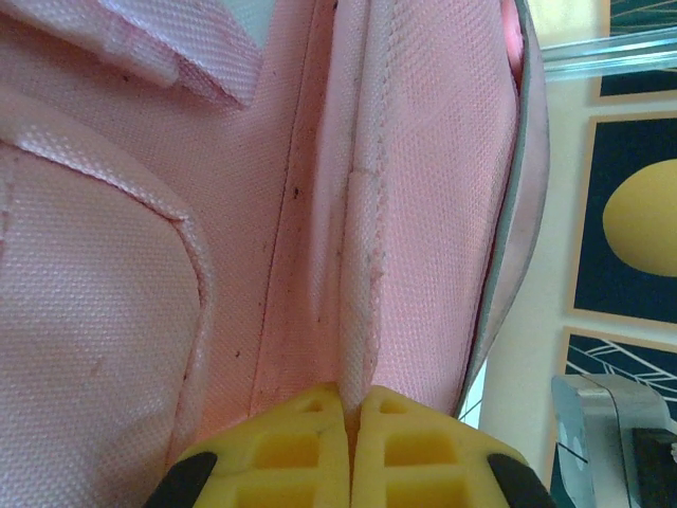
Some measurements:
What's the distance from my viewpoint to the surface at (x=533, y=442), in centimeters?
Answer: 68.4cm
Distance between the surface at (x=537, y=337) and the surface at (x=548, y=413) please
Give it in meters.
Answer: 0.123m
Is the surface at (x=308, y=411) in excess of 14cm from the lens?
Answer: no
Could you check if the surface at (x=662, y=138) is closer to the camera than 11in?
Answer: no
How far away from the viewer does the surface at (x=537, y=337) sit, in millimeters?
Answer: 692mm
